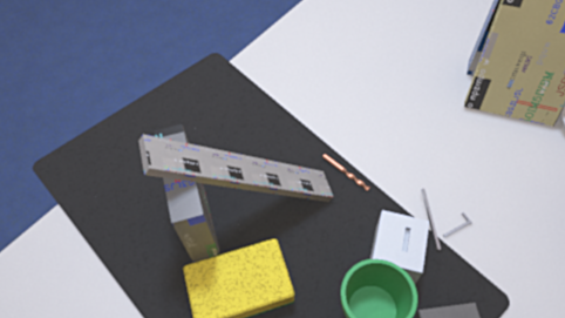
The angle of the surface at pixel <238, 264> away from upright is 90 deg.
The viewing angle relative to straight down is 34 deg.
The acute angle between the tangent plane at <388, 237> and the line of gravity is 90 deg.
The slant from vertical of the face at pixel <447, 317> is 90 deg.
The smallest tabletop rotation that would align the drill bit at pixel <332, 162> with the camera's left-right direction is 44 deg.
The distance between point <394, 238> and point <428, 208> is 92 mm.
